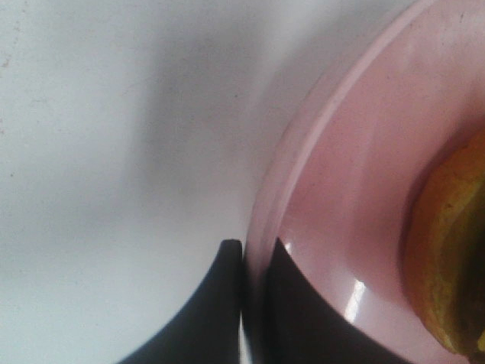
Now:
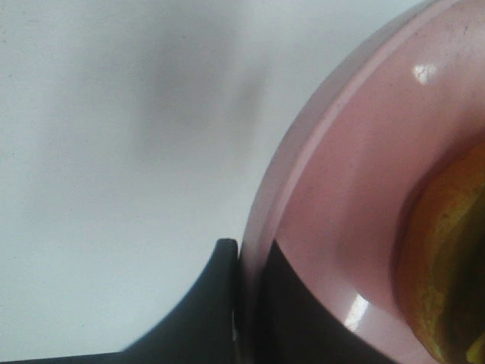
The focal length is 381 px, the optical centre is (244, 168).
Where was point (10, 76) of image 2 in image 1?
out of view
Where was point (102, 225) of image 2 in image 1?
[122, 345]
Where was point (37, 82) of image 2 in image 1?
[29, 179]
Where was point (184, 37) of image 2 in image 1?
[229, 96]
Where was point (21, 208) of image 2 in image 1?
[14, 339]
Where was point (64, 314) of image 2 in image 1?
out of view
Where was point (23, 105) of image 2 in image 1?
[10, 211]
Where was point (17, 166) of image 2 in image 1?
[6, 289]
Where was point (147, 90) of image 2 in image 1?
[179, 171]
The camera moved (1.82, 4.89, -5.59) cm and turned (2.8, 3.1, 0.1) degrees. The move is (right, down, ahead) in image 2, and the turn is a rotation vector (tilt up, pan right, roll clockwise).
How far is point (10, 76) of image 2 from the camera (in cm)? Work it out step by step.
In image 1: out of view, so can't triangulate
Depth ≈ 17.2 cm
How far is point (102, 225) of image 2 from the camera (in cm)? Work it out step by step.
In image 1: (122, 345)
Lens distortion: small
Without the rotation = (122, 345) rotated by (-2.8, -3.1, -0.1) degrees = (96, 372)
Shift in y = 372 - 225 = 147 px
Pixels from centre = 372 - 168 = 204 px
Depth = (focal length · move down - pixels from centre · move ahead) / shift = (381 · 4.89 - 204 · (-5.59)) / 147 = (1863.09 - (-1140.36)) / 147 = 3003.45 / 147 = 20.4 cm
